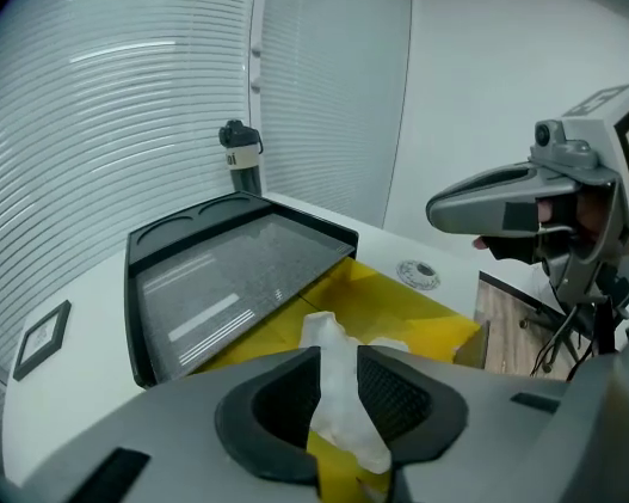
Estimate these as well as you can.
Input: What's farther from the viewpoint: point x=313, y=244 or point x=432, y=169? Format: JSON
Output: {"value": "point x=432, y=169"}
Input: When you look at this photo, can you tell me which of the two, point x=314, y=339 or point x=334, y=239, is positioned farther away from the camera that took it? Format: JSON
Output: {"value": "point x=334, y=239"}
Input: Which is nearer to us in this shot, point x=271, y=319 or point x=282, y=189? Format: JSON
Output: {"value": "point x=271, y=319"}
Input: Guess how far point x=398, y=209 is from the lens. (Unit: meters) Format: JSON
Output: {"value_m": 1.312}
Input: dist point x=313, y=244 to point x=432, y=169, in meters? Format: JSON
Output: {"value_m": 1.282}
